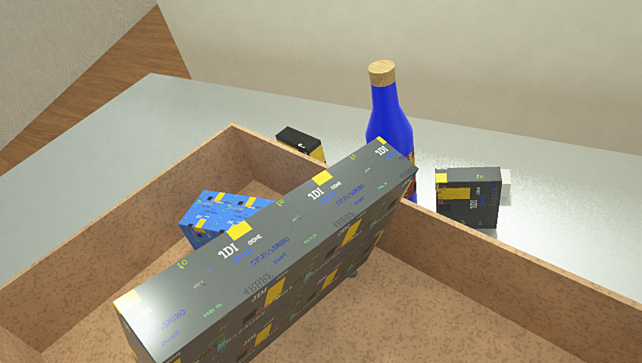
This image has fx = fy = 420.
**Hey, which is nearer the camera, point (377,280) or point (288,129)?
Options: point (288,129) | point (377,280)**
point (377,280)

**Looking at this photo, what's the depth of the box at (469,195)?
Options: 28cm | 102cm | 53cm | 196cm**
53cm

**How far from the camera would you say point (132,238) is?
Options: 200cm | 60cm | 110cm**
60cm

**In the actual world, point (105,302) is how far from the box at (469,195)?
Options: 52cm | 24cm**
52cm

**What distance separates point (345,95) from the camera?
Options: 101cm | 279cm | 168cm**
101cm

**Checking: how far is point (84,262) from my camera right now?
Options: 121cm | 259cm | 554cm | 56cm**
56cm

